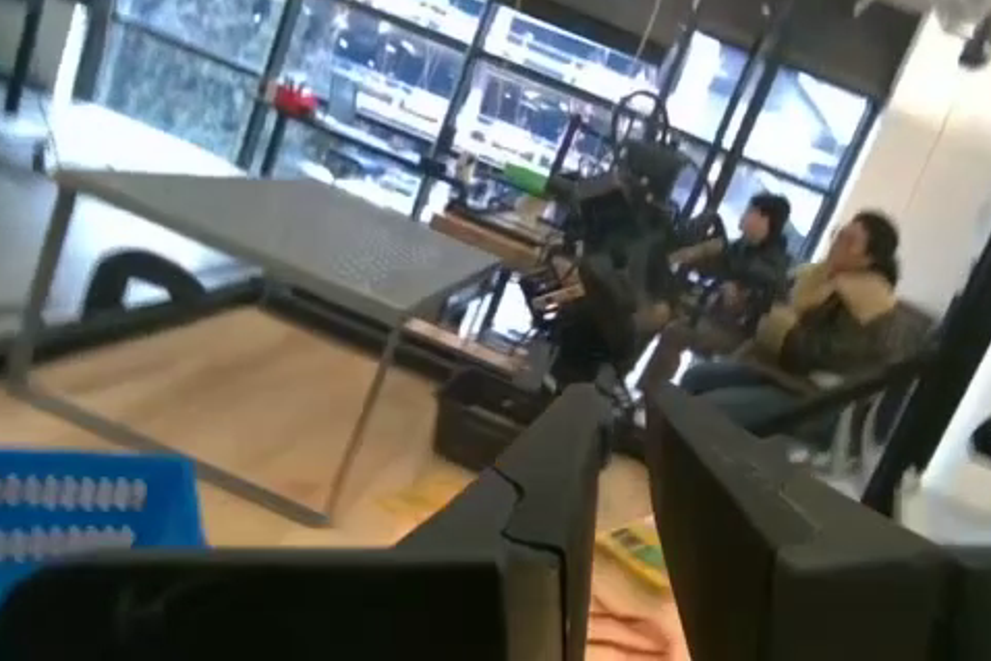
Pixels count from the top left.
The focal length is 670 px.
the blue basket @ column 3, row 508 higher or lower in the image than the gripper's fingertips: Lower.
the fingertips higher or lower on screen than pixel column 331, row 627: Higher.
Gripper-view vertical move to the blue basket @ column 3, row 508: Down.
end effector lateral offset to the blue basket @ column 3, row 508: Left: 26.3 centimetres.
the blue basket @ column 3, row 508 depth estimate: 29.7 centimetres.
